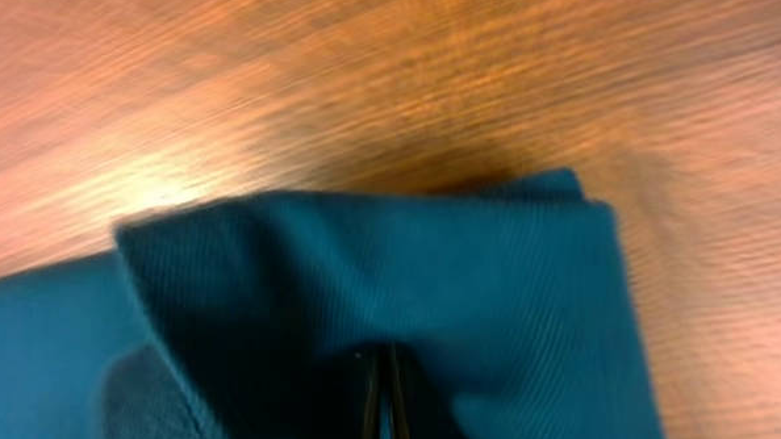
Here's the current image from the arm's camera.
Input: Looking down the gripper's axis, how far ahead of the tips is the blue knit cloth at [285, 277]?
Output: Moving straight along its axis, the tool tip reaches the level of the blue knit cloth at [285, 277] after 2.8 cm.
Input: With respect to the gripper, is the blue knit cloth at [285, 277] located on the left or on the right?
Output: In the photo, the blue knit cloth at [285, 277] is found to the left of the gripper.
